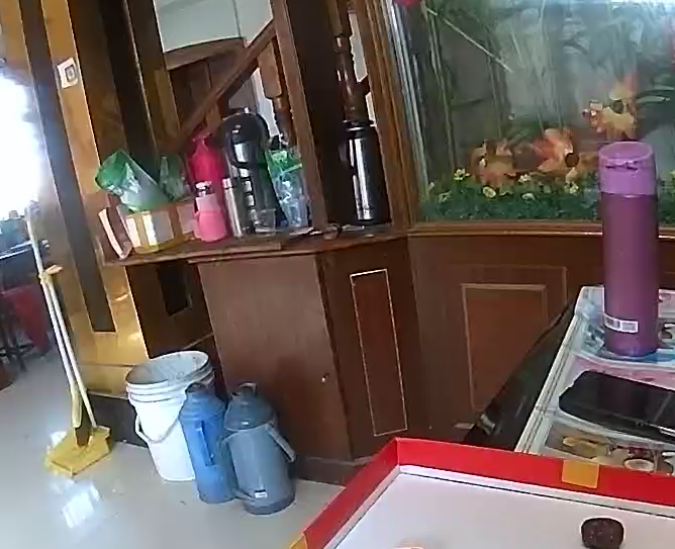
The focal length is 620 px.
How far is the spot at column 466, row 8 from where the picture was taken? Approximately 1.51 metres.
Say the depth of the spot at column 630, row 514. Approximately 0.34 metres.
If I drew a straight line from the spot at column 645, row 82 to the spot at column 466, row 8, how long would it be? Approximately 0.48 metres.
